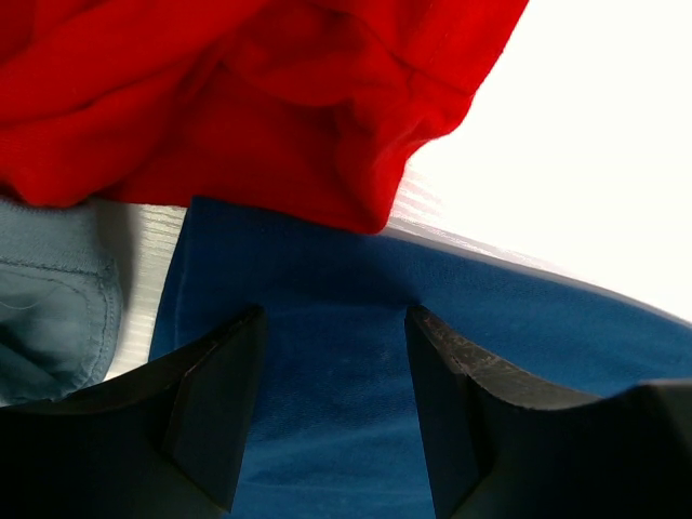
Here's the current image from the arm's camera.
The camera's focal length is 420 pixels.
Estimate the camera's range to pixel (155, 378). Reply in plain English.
Relative to the camera, pixel (155, 378) sits at a depth of 82 mm.
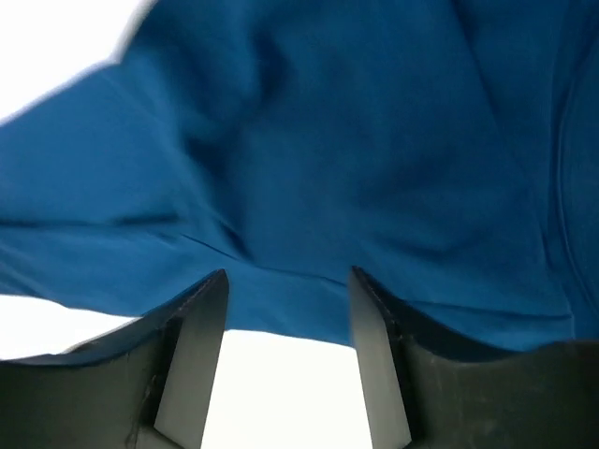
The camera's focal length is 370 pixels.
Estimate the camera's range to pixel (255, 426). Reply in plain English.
Relative to the camera, pixel (255, 426) sits at a depth of 391 mm.
